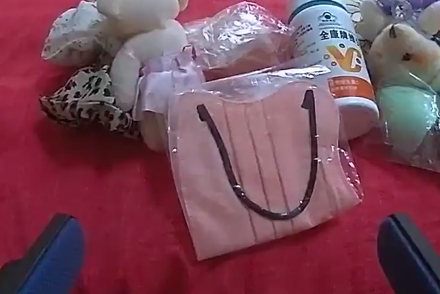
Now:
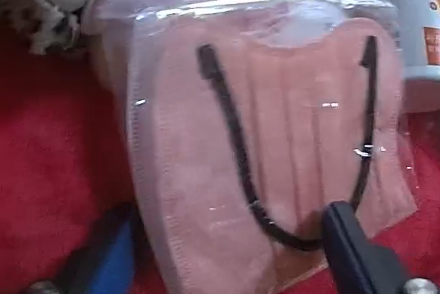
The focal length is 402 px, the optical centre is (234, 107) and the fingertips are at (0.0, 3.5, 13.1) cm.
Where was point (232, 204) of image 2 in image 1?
[218, 185]
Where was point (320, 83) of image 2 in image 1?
[272, 119]
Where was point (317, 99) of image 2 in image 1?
[271, 128]
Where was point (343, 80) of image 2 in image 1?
[288, 117]
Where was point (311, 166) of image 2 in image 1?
[271, 166]
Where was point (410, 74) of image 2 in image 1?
[336, 107]
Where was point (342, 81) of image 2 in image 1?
[287, 117]
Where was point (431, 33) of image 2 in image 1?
[334, 80]
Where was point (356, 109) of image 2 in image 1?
[301, 133]
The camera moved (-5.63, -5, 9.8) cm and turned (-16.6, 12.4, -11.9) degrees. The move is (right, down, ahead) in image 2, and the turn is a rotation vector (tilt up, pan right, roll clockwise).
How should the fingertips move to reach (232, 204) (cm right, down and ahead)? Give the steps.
In image 1: (218, 185)
Lens distortion: small
With the camera's turn undone = (218, 185) rotated by (16.6, -12.4, 11.9) degrees = (125, 54)
Parallax in y = 54 - 204 = -150 px
Pixels from centre = 54 - 107 = -53 px
Depth = (focal length · move down - pixels from centre · move ahead) / parallax = (402 · (-5) - (-53) · 9.8) / (-150) = (-2010 - (-519.4)) / (-150) = -1490.6 / (-150) = 9.9 cm
Right of the camera = (x - centre x) · depth / focal length = (232 - 234) · 9.9 / 402 = 0.0 cm
Down from the camera = (y - centre y) · depth / focal length = (204 - 107) · 9.9 / 402 = 2.4 cm
From the fingertips = (right, down, depth) - fingertips = (0.0, 2.4, 9.9) - (0.0, 3.5, 13.1) = (0.0, -1.1, -3.2) cm
Between the fingers? no
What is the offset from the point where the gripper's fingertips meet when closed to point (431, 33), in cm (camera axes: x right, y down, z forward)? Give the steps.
In image 1: (334, 80)
Lens distortion: too large to triangulate
Estimated depth ≈ 13.7 cm
Right of the camera ≈ 7.4 cm
Down from the camera ≈ -2.8 cm
From the fingertips = (right, down, depth) - fingertips = (7.4, -2.8, 13.7) - (0.0, 3.5, 13.1) = (7.4, -6.3, 0.6) cm
Between the fingers? no
